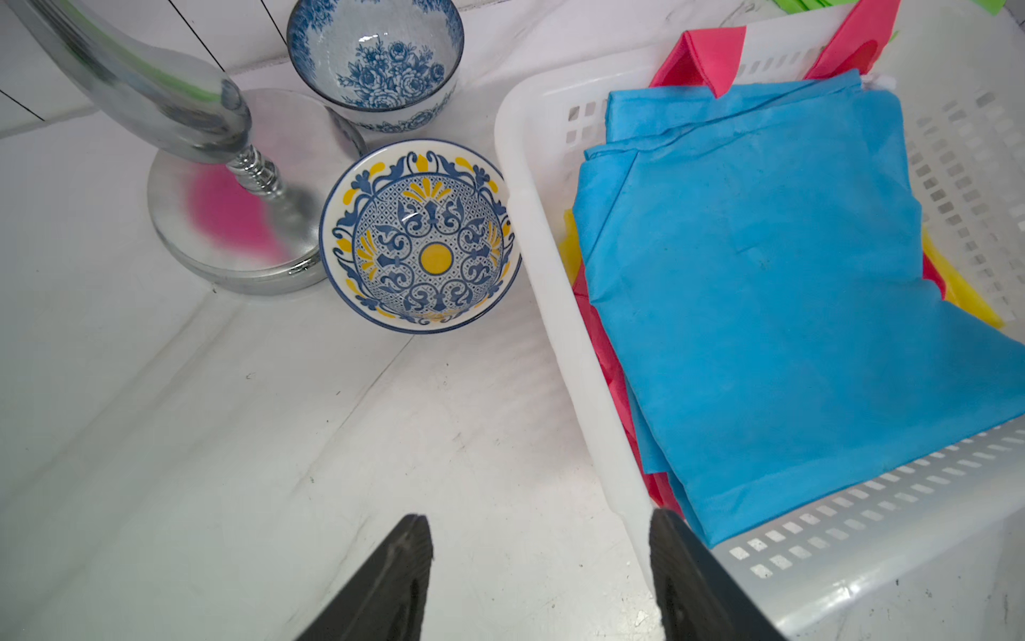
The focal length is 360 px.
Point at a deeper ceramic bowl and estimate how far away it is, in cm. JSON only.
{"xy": [377, 60], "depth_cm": 28.6}
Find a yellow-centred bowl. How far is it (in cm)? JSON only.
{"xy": [423, 239], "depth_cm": 26.3}
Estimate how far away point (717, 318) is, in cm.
19.8
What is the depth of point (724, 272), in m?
0.205
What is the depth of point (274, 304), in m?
0.252
